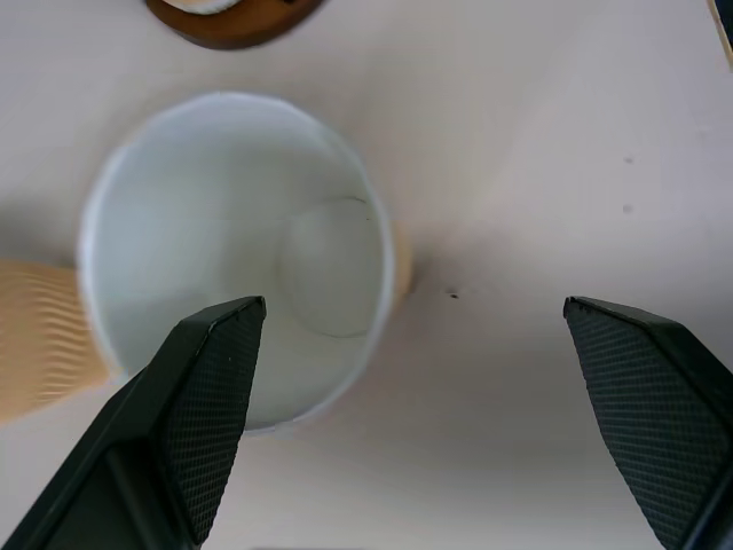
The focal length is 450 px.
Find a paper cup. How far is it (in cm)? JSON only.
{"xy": [49, 360], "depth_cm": 16.6}
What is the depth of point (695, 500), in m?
0.06
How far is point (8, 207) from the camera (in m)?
0.23
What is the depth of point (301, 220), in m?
0.18
